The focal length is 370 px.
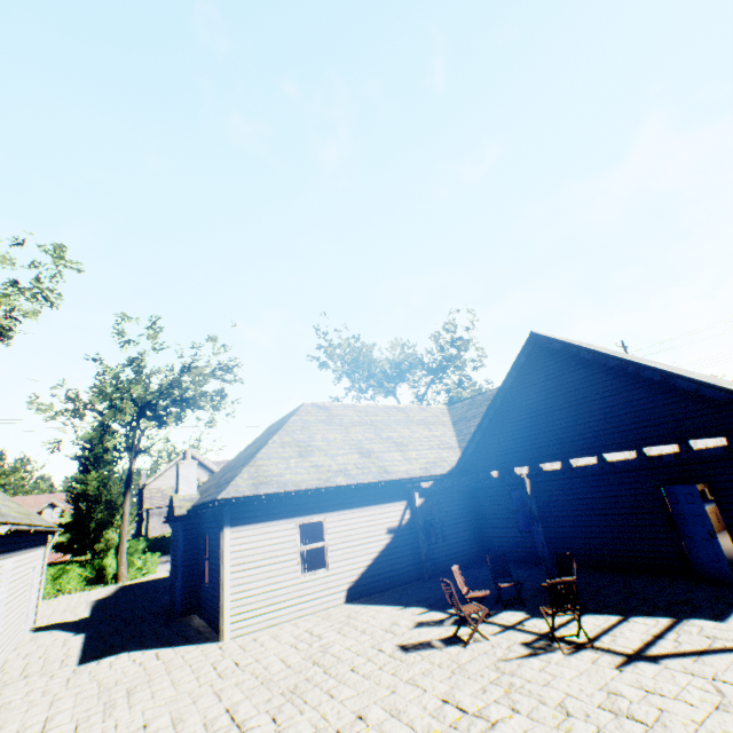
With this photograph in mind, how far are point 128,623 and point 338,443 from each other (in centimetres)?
919

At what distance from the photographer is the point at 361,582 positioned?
1177cm

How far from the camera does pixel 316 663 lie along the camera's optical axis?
287 inches

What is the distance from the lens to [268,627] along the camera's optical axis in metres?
9.95

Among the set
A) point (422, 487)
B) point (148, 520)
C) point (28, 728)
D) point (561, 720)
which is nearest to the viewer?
point (561, 720)

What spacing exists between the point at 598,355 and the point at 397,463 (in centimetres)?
803

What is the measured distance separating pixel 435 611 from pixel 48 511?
69.8m

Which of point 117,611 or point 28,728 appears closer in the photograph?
point 28,728

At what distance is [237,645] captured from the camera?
29.2 ft

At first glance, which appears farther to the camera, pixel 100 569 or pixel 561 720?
pixel 100 569

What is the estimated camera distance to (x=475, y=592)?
28.4 feet

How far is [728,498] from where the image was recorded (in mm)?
9062

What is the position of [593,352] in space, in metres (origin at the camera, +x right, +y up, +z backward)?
(7.12, 0.45, -11.48)

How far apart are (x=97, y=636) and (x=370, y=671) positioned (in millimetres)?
9998

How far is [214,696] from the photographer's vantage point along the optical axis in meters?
6.50

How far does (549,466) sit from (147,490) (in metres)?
48.1

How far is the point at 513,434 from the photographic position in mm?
14141

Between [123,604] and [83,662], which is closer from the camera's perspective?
[83,662]

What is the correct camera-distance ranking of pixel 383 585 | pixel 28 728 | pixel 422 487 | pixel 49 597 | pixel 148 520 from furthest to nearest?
pixel 148 520, pixel 49 597, pixel 422 487, pixel 383 585, pixel 28 728

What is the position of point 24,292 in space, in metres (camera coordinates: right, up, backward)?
(-20.80, 4.49, -22.30)

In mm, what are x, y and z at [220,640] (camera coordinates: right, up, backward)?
(-3717, -6982, -9328)

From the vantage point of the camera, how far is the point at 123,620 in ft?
42.4

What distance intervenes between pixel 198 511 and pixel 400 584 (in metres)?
7.20
